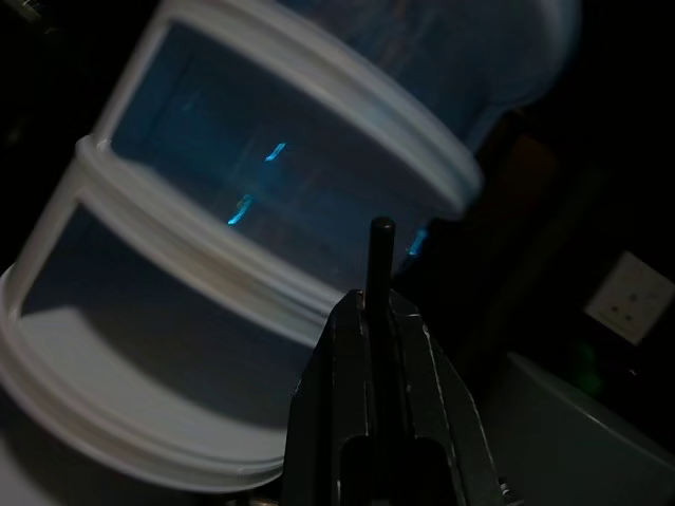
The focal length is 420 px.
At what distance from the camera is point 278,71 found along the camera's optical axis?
8.37 inches

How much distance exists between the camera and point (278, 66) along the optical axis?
0.21m

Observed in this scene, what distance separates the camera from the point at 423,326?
8.1 centimetres

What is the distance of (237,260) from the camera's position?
0.754 feet

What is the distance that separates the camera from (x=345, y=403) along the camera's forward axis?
67mm

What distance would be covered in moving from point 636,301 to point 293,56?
0.47 meters

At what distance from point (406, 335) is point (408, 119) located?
0.17m

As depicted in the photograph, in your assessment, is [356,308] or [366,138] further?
[366,138]

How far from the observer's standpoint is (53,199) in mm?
244

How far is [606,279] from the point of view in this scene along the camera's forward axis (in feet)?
1.53

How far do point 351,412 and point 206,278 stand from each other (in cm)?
17.7

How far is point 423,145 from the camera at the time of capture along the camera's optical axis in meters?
0.23

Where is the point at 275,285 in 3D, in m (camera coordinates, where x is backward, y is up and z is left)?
(-0.235, -0.019, 0.035)

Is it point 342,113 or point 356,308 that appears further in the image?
point 342,113

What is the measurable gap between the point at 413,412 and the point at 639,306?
52.8 cm

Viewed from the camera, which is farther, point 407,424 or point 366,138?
point 366,138

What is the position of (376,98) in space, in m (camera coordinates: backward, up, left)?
(-0.216, 0.080, -0.020)

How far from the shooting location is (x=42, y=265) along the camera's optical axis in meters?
0.25

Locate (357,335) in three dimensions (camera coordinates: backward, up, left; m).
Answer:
(-0.079, -0.016, -0.004)
